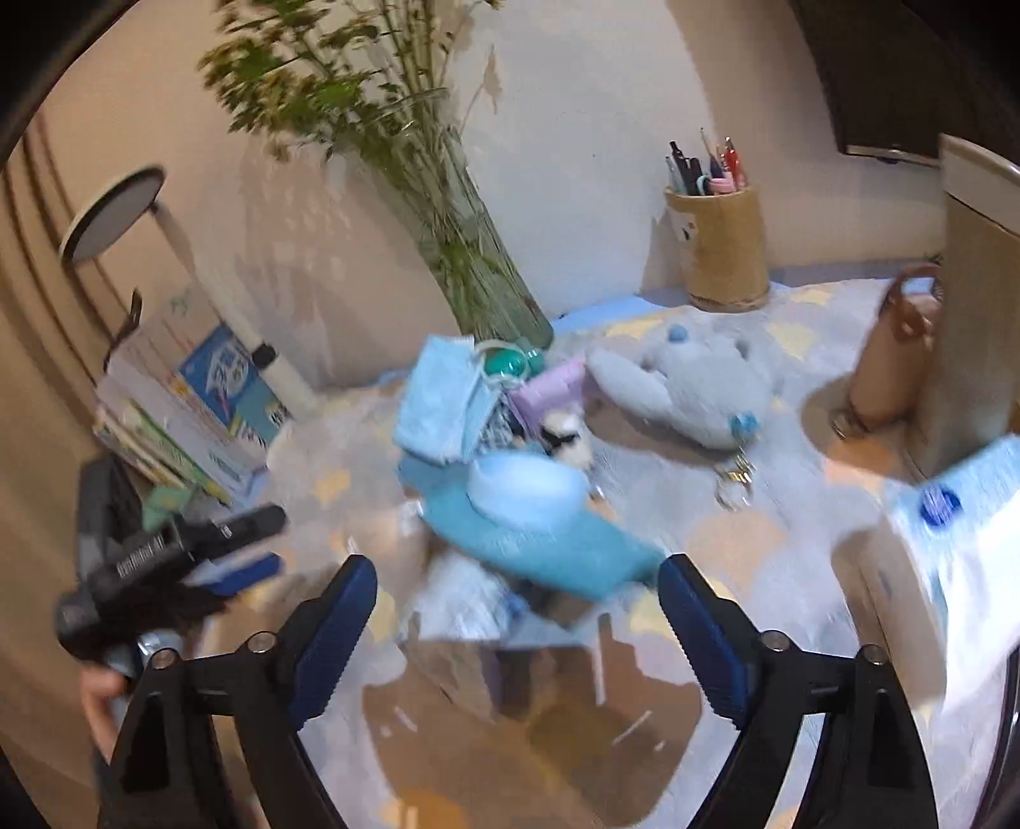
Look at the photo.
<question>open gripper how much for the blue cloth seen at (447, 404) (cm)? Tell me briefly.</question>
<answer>About 6.9 centimetres.</answer>
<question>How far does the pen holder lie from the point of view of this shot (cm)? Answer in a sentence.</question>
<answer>It's 26.3 centimetres away.</answer>
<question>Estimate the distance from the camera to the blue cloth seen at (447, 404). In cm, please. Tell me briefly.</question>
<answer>Roughly 28.7 centimetres from the viewpoint.</answer>
